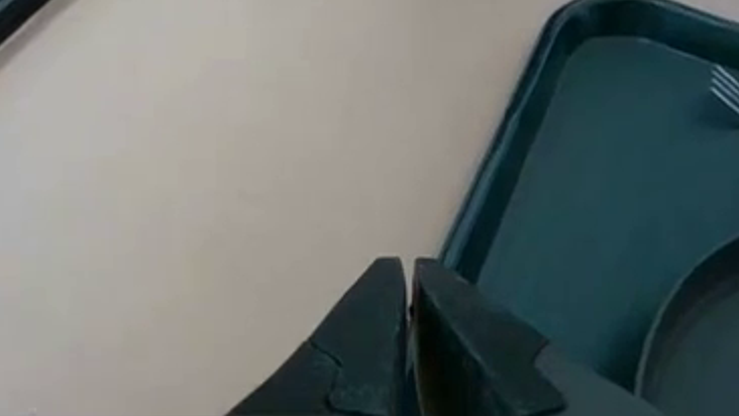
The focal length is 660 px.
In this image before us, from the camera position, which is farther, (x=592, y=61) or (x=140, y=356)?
(x=592, y=61)

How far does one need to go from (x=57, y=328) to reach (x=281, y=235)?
115 millimetres

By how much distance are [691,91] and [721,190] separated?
0.235ft

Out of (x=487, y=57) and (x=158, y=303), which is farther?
(x=487, y=57)

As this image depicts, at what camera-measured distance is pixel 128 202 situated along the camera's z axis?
0.343 metres

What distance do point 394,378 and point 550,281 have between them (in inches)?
11.02

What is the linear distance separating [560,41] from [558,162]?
3.47 inches

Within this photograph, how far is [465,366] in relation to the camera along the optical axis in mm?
74

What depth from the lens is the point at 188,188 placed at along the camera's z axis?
0.349m

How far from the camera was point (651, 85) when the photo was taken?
15.90 inches

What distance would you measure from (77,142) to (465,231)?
22.0cm

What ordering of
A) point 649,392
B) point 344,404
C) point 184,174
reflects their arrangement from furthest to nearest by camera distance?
point 184,174 → point 649,392 → point 344,404

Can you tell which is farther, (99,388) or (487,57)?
(487,57)

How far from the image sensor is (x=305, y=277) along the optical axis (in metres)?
0.327

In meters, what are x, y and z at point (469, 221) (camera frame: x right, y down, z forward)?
(0.050, 0.006, 0.335)

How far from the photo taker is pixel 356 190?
0.355 meters

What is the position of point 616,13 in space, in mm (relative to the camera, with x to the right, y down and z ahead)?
(159, -126, 419)

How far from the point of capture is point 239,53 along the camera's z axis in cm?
40.1

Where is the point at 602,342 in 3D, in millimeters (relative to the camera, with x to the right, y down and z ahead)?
(111, 64, 318)

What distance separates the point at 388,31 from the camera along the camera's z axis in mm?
419

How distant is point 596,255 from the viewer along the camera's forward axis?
341 mm

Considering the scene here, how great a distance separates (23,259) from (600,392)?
0.323m

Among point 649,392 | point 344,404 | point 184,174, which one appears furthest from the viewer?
point 184,174
